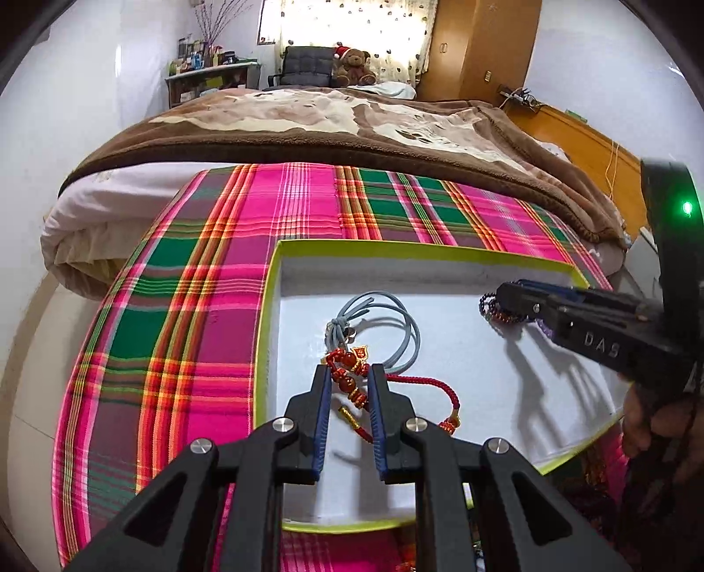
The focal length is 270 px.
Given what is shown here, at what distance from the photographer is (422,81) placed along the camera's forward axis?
1763 mm

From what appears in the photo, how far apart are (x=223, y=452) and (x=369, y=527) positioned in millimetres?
55

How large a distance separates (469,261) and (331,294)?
0.345ft

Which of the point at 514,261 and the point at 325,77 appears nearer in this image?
the point at 514,261

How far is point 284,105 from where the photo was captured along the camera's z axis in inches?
30.68

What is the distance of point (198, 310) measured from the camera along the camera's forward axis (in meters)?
0.15

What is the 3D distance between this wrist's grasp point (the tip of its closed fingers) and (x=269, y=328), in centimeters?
4.4

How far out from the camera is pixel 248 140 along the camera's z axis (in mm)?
392

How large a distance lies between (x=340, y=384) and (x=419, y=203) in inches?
9.13

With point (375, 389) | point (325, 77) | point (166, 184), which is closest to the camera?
point (375, 389)

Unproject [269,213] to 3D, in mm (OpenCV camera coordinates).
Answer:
(-72, -82, 233)

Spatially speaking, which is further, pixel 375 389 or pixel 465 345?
pixel 465 345

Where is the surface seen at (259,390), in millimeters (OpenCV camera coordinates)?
(-35, 35, 101)

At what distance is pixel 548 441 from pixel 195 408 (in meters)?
0.21

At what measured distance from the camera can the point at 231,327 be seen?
15.1 centimetres

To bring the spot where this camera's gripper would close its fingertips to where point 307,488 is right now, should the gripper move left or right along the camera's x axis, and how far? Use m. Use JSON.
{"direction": "left", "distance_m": 0.018}

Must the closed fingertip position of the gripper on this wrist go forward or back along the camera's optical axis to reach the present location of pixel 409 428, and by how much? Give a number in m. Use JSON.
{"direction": "back", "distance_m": 0.057}

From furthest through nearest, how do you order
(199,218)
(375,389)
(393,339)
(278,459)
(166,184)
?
(166,184), (199,218), (393,339), (375,389), (278,459)

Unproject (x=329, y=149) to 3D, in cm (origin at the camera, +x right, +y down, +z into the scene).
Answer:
(-3.1, -26.3, 40.9)

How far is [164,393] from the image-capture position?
0.381 ft

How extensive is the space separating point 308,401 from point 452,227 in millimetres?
238

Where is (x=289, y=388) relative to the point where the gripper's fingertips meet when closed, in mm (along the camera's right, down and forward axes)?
(-30, 9, 1)

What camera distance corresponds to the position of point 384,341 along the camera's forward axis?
0.16m

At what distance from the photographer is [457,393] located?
14.0 cm

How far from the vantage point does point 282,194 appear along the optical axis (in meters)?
0.26

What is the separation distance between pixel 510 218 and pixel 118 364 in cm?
43.1

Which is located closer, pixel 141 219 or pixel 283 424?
pixel 283 424
